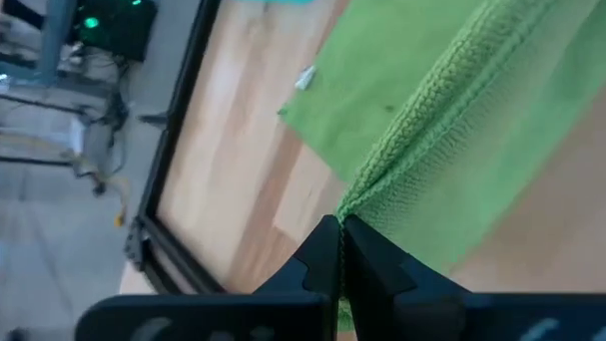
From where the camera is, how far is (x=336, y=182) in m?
0.297

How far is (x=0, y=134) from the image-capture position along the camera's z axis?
272.4 cm

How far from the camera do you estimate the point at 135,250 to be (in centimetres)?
48.6

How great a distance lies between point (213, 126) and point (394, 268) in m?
0.394

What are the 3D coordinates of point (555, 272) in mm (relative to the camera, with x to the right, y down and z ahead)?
(153, 62, 190)

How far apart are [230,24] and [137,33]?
237.9 cm

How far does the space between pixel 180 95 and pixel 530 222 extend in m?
0.434

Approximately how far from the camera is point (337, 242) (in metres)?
0.083

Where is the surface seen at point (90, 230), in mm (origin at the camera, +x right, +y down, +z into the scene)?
(-1877, 534, 2854)

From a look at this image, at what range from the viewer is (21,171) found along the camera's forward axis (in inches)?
155.27

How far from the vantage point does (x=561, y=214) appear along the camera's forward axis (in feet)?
0.628

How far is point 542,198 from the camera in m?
0.198

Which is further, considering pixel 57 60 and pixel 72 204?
pixel 72 204

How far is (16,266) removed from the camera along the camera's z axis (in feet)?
13.138

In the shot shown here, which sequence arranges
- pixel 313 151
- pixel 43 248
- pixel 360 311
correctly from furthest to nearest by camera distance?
pixel 43 248 → pixel 313 151 → pixel 360 311

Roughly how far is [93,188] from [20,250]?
2.074 metres

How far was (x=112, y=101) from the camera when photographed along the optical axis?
105.40 inches

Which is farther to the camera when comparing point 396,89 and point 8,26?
point 8,26

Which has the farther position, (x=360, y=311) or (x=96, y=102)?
(x=96, y=102)

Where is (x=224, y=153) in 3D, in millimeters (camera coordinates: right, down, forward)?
(-99, -22, 407)

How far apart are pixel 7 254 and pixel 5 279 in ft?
1.085

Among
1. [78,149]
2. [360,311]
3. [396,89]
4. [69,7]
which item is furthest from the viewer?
[78,149]

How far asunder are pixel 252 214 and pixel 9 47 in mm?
3093
